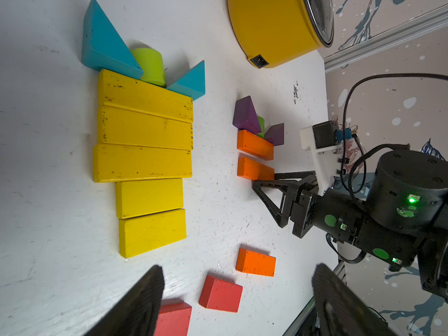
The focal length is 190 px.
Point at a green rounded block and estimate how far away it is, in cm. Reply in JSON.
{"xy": [149, 59], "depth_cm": 18.9}
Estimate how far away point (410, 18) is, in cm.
60.0
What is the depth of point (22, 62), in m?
0.135
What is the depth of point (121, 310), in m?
0.067
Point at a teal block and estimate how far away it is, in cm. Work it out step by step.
Location: (106, 52)
Opposite edges: (81, 61), (119, 36)
Span in the image = √((119 − 81)² + (61 − 36)²) = 45 px
Physical span ≈ 3.7 cm
Distance = focal length × physical span ÷ span in the image = 190 × 3.7 ÷ 45 = 15.6 cm
